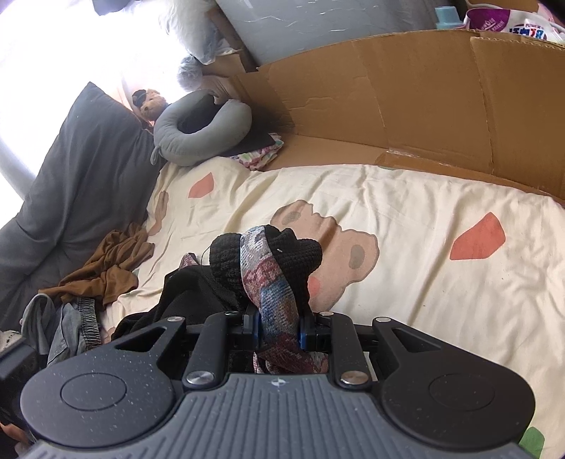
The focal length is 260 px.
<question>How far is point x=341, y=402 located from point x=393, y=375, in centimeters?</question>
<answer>1.6 cm.</answer>
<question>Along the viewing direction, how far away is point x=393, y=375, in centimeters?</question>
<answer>5.5 cm.</answer>
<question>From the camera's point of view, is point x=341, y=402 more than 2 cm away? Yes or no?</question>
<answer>Yes.</answer>
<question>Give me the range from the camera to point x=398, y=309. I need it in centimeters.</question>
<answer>24.5 cm.</answer>
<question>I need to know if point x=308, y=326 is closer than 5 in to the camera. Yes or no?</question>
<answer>Yes.</answer>
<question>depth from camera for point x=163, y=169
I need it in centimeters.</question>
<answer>68.9 cm.</answer>
